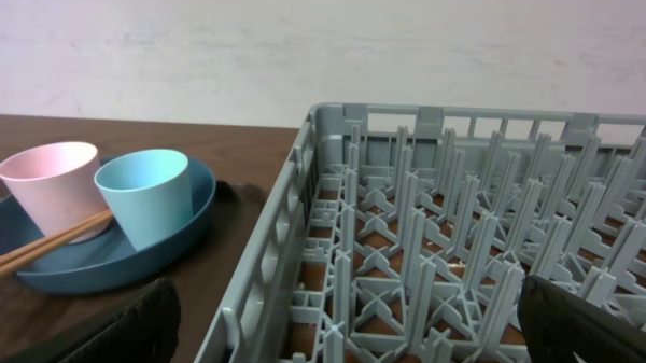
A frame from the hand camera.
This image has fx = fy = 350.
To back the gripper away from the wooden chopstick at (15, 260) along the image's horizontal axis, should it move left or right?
right
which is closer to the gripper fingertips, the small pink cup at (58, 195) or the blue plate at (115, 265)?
the blue plate
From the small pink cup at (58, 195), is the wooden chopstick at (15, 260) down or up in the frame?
down
